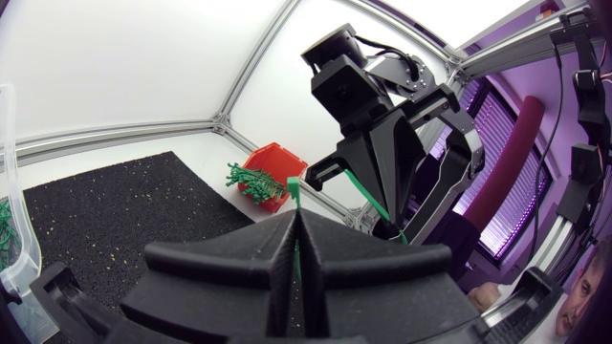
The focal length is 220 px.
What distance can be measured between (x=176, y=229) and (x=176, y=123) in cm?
42.3

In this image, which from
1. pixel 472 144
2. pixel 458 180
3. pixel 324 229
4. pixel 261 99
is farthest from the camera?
pixel 261 99

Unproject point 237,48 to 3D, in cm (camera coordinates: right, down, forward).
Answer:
(-21.9, -39.6, 70.8)

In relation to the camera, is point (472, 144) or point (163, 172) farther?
point (163, 172)

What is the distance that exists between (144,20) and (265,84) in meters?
0.560

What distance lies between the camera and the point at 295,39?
2.564ft

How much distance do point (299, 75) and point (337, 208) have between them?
544mm

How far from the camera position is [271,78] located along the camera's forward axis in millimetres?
831

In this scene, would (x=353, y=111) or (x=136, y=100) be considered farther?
(x=136, y=100)

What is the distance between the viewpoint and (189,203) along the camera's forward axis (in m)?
0.416

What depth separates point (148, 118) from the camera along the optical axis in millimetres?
527

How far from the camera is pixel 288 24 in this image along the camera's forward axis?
77.5 cm

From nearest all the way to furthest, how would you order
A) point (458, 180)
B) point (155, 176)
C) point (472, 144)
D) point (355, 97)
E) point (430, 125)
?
1. point (355, 97)
2. point (472, 144)
3. point (458, 180)
4. point (155, 176)
5. point (430, 125)

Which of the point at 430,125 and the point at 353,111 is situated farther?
the point at 430,125

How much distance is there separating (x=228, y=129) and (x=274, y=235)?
859mm

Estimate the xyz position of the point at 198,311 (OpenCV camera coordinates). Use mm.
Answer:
(-17, 27, 27)

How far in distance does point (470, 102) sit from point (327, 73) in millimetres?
2965

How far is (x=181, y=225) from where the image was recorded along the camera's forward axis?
0.349m

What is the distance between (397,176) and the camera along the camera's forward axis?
0.429ft

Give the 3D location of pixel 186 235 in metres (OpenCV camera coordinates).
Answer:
(-0.200, 0.145, 0.340)

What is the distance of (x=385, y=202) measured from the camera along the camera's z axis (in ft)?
0.420

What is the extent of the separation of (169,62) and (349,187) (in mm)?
761

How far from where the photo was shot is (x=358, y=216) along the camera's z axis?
2.642 feet
